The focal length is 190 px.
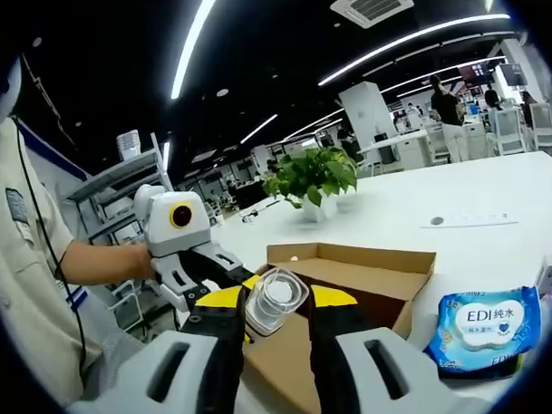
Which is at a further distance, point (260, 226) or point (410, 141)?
point (410, 141)

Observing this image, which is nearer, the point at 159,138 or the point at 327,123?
the point at 159,138

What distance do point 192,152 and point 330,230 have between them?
17.897 feet

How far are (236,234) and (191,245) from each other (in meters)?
0.911

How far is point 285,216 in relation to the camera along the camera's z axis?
1.037 meters

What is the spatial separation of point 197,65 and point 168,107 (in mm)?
1041

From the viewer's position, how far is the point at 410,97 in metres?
4.135

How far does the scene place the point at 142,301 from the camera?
1.421 m

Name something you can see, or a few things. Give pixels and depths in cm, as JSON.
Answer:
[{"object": "open cardboard shoe box", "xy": [360, 285], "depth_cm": 22.3}]

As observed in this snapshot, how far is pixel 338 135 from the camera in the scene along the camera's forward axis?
522.7 centimetres

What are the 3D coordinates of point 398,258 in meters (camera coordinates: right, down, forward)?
(0.228, 0.097, 0.296)

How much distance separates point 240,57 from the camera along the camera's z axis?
6.979 feet

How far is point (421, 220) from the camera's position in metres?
0.410

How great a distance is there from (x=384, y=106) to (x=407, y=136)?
8.625 feet

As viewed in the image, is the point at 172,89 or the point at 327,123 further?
the point at 327,123

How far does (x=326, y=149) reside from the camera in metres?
0.695

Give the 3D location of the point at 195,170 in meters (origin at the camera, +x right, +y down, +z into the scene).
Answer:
(-2.529, -1.133, 5.557)

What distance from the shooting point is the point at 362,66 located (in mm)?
3412
